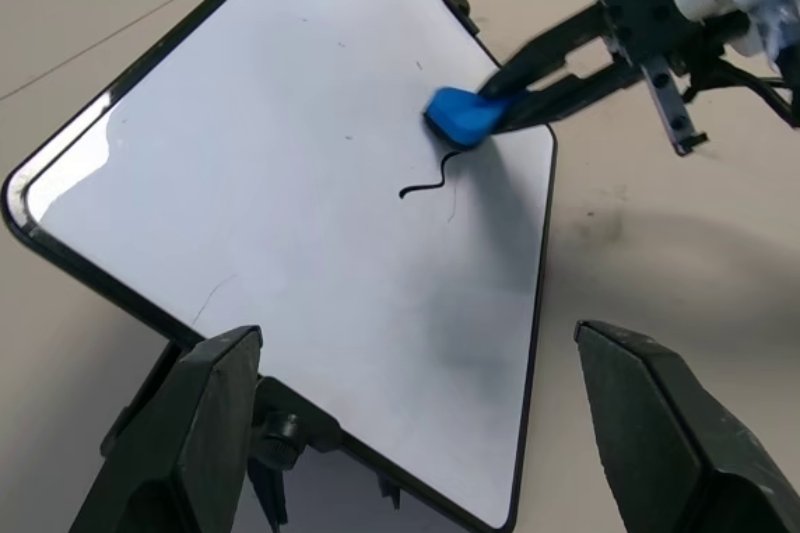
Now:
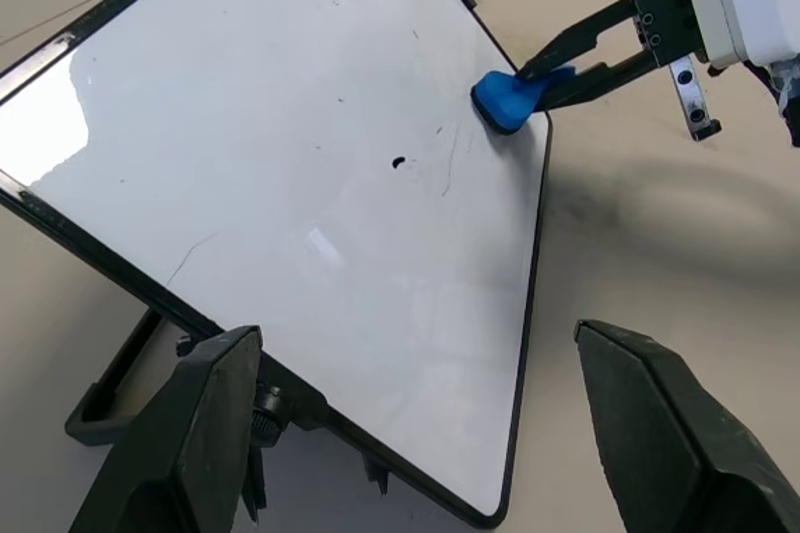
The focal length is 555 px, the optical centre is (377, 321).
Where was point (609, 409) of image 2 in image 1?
on the gripper
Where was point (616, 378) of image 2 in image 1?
on the gripper
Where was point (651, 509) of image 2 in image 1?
on the gripper
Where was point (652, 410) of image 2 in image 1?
on the gripper
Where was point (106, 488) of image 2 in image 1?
on the gripper
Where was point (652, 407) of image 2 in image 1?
on the gripper
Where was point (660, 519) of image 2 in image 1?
on the gripper
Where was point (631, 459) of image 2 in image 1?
on the gripper
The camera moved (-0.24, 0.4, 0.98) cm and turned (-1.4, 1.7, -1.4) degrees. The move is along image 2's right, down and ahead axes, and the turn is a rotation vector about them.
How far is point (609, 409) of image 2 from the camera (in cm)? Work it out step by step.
Match in image 1: it moves with the camera, so can't triangulate
Estimated depth ≈ 10.3 cm
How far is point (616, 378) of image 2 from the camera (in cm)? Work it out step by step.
Match in image 1: it moves with the camera, so can't triangulate
Estimated depth ≈ 10.1 cm
